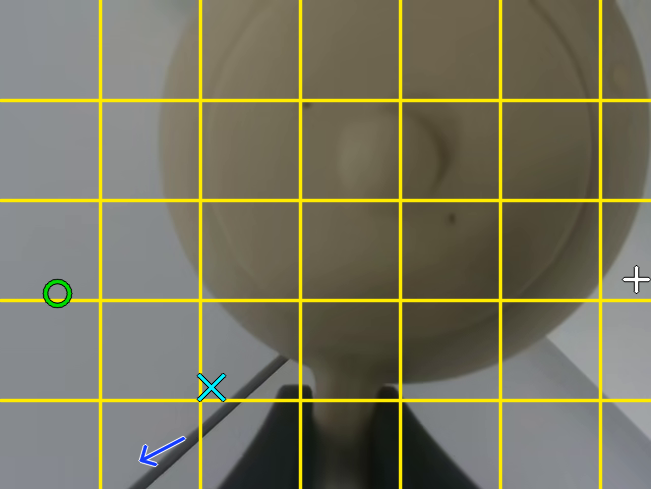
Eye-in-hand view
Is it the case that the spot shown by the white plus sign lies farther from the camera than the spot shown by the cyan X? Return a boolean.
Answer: false
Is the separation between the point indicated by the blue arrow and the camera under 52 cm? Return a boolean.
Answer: true
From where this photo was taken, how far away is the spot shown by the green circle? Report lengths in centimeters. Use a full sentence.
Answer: The camera depth at the spot shown by the green circle is 28.0 cm.
